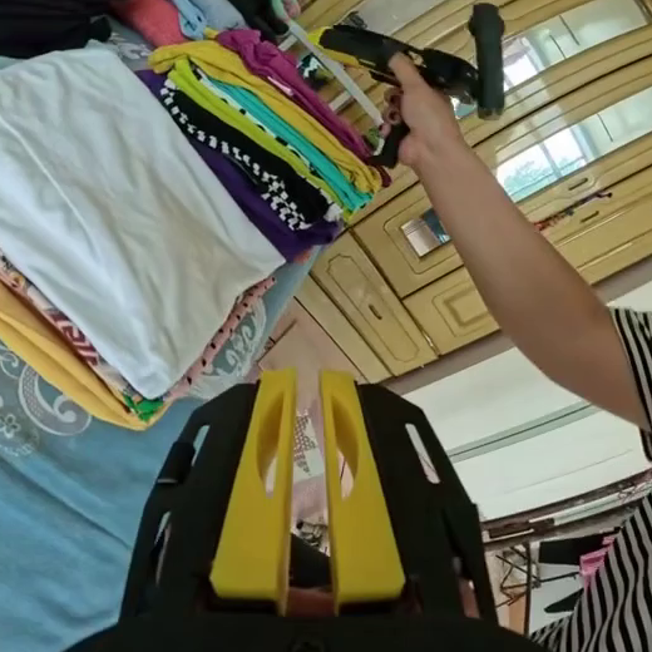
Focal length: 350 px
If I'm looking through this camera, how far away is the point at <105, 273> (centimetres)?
27.1 cm
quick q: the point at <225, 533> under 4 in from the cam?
yes
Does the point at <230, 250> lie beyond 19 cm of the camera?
yes
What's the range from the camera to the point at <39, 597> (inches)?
5.9 in
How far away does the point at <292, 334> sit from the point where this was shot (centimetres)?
192.3 cm
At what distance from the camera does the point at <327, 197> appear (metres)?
0.578 m
